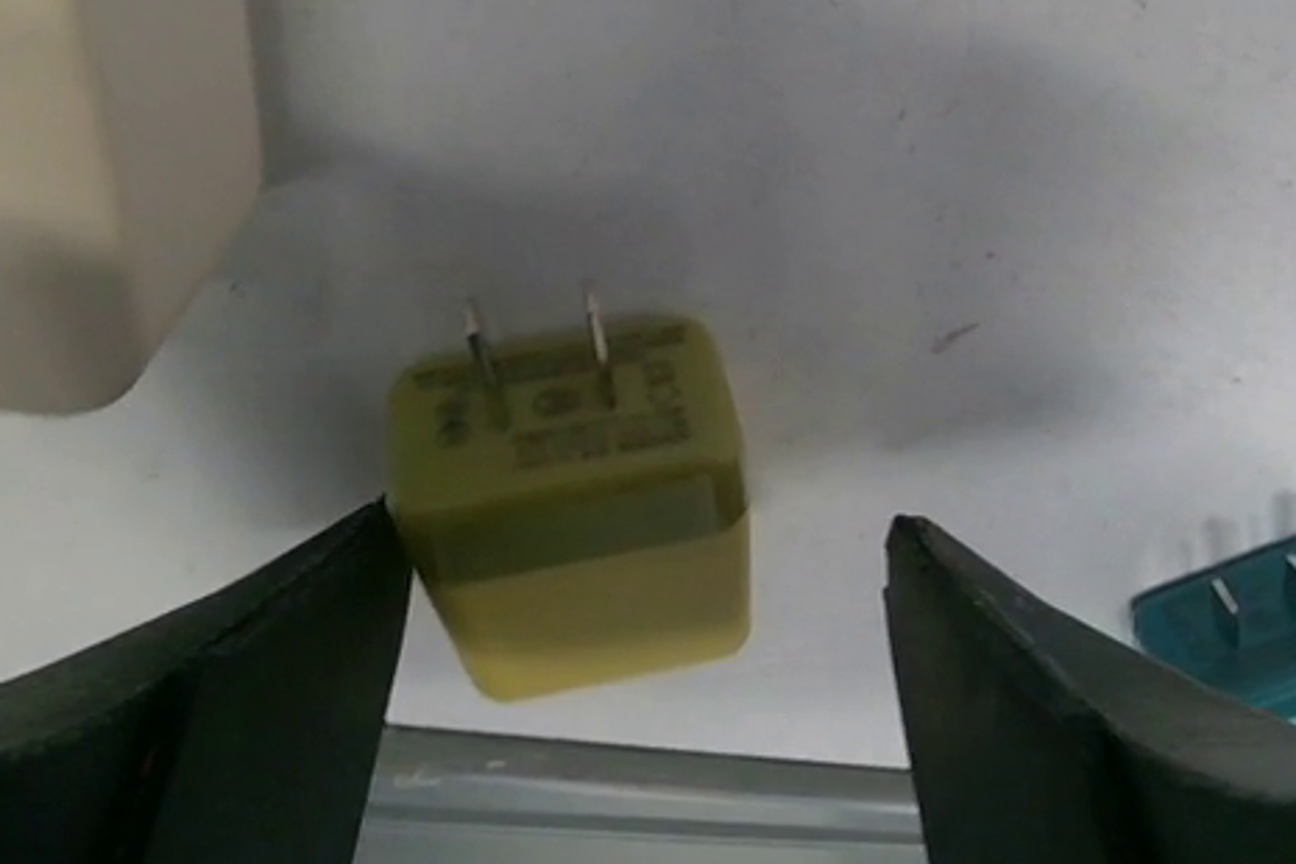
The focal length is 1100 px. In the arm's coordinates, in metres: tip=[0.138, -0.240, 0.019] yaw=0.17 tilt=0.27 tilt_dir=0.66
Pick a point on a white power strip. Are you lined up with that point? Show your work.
White power strip: at (29, 146)
Spot straight below the gripper: (646, 532)
Error right in the picture: about -0.046 m
Error up in the picture: about 0.077 m
Picture right, in the arm's axes = (cos(yaw), sin(yaw)) = (cos(0.17), sin(0.17)) = (0.986, 0.169)
Picture up, in the arm's axes = (-sin(yaw), cos(yaw)) = (-0.169, 0.986)
Move = error right * picture right + error up * picture up = -0.046 * (0.986, 0.169) + 0.077 * (-0.169, 0.986) = (-0.058, 0.068) m
Target = tip + move = (0.138, -0.240) + (-0.058, 0.068) = (0.080, -0.172) m
Length of the move = sqrt((-0.058)^2 + 0.068^2) = 0.089 m
Lined up (within 0.02 m)? 0.089 >= 0.02, so no
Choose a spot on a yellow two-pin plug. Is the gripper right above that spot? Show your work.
Yellow two-pin plug: at (569, 494)
Spot straight below the gripper: (646, 532)
Error right in the picture: about -0.010 m
Error up in the picture: about 0.023 m
Picture right, in the arm's axes = (cos(yaw), sin(yaw)) = (cos(0.17), sin(0.17)) = (0.986, 0.169)
Picture up, in the arm's axes = (-sin(yaw), cos(yaw)) = (-0.169, 0.986)
Move = error right * picture right + error up * picture up = -0.010 * (0.986, 0.169) + 0.023 * (-0.169, 0.986) = (-0.014, 0.021) m
Target = tip + move = (0.138, -0.240) + (-0.014, 0.021) = (0.124, -0.219) m
Length of the move = sqrt((-0.014)^2 + 0.021^2) = 0.025 m
Lined up (within 0.02 m)? 0.025 >= 0.02, so no
